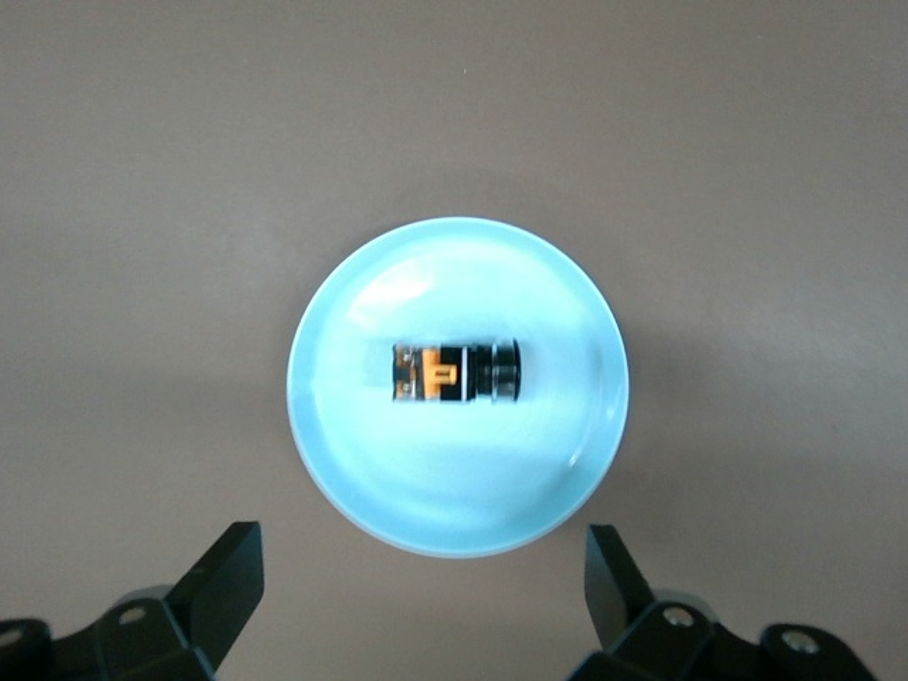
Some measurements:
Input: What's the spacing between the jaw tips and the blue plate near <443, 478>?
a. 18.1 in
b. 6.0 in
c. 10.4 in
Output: b.
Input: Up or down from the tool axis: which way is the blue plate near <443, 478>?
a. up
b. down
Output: b.
